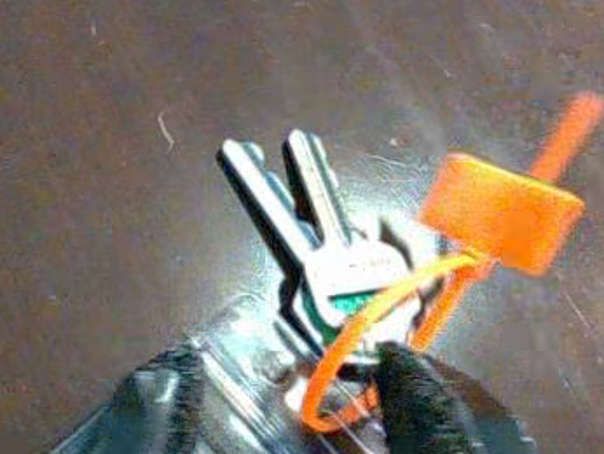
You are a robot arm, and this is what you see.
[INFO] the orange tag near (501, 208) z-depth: 5.2 inches.
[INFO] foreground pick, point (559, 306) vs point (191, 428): Point (191, 428).
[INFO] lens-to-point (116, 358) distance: 4.9 inches.
